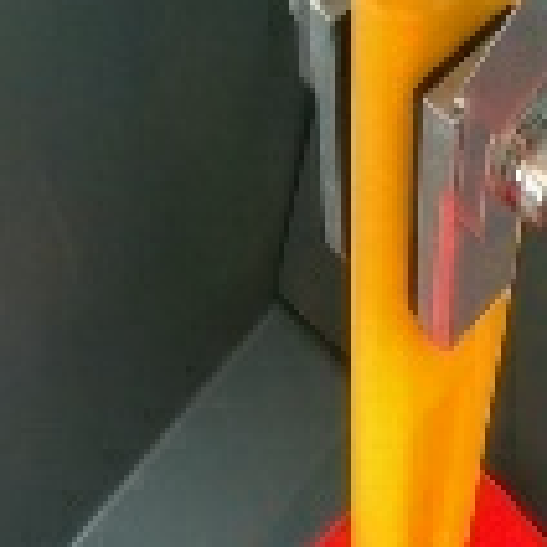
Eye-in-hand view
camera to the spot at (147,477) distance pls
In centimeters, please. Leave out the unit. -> 32.8
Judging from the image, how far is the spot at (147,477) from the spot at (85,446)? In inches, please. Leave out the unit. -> 1.1
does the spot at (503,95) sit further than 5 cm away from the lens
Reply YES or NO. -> YES
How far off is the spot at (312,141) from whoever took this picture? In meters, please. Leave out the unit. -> 0.348
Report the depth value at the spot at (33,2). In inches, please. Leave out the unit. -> 10.3
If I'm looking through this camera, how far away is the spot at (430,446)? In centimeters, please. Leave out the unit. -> 18.7
